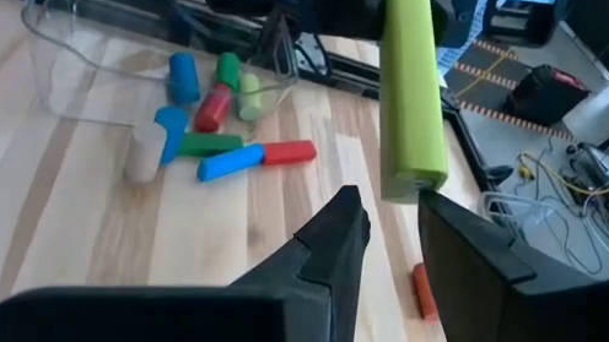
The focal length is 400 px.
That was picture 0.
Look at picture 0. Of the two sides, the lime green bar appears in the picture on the right.
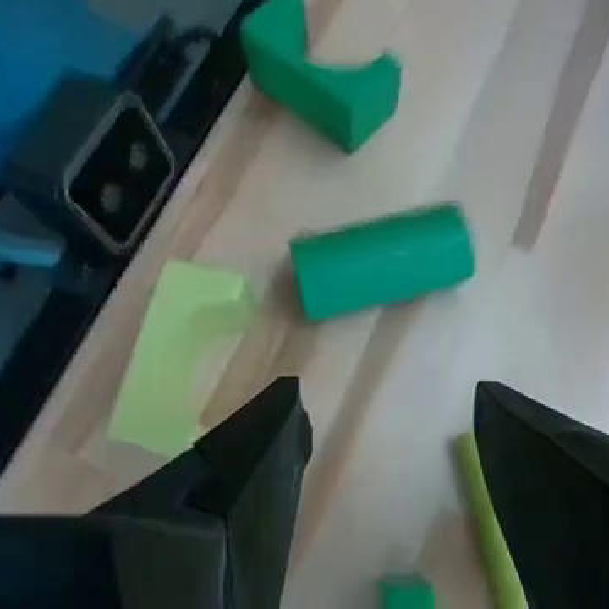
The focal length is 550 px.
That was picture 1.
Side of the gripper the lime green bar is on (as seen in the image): left
